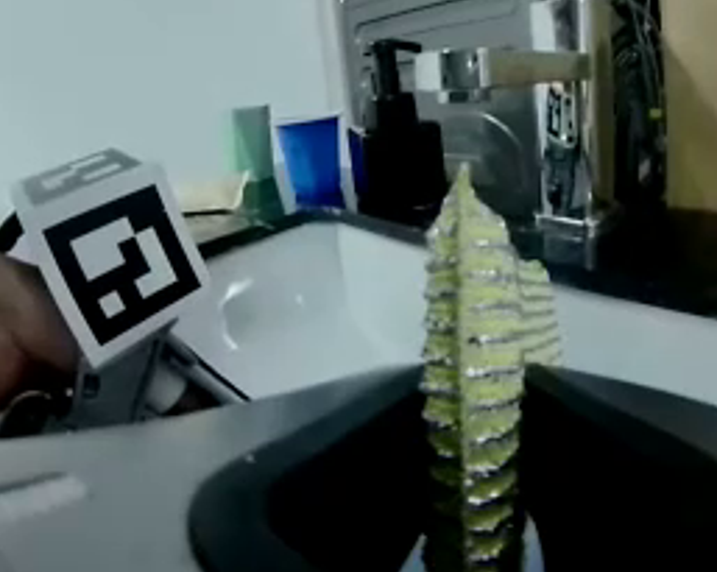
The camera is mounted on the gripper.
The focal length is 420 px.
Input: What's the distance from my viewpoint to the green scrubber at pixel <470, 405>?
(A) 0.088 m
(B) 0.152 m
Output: A
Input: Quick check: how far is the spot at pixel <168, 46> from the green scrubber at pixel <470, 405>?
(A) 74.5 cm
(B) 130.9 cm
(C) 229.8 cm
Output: C
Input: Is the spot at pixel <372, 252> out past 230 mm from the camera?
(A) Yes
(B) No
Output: A
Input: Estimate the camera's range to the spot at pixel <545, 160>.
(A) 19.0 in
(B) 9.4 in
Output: B
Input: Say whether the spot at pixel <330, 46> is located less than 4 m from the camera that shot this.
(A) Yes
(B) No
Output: A
